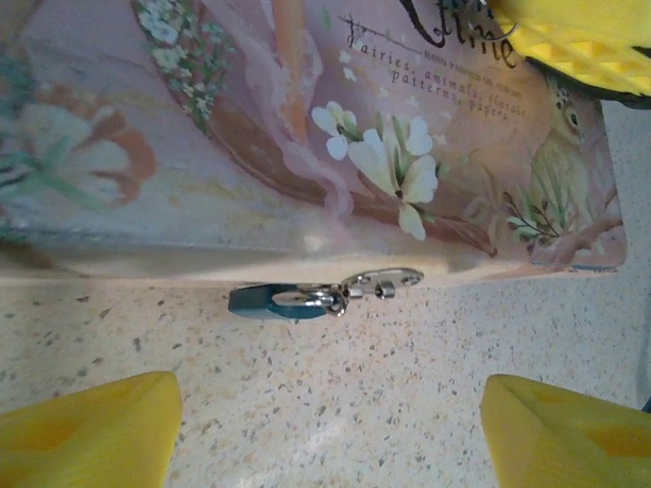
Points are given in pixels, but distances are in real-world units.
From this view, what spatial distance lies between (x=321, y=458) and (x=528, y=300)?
0.173m

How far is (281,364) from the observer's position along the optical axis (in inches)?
6.38

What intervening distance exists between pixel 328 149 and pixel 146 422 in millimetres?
65

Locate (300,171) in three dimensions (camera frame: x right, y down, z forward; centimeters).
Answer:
(-0.5, -1.4, 8.0)

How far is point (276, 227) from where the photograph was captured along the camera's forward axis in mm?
75

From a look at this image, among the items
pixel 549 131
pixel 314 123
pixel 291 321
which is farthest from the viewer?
pixel 291 321

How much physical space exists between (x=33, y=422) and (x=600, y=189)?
0.181 metres

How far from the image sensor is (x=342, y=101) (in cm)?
9.0

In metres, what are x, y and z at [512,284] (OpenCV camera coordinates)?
(0.117, 0.026, 0.258)

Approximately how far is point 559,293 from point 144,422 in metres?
0.288

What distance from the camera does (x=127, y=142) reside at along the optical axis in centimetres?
6.3

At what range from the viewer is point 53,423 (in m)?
0.071

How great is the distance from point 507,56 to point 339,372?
5.29 inches

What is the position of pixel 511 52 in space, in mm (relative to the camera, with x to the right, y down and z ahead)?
(62, -63, 136)

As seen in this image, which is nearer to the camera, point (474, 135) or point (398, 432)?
point (474, 135)

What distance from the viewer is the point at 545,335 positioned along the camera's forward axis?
26.9 cm

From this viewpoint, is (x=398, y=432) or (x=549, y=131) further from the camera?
(x=398, y=432)

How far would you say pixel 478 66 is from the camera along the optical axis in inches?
4.84

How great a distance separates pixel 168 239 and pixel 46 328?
3.44 inches

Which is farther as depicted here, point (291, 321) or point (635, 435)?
point (291, 321)

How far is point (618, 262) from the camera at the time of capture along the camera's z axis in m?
0.150

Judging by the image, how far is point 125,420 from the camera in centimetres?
7.2

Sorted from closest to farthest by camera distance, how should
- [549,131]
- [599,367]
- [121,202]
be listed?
1. [121,202]
2. [549,131]
3. [599,367]
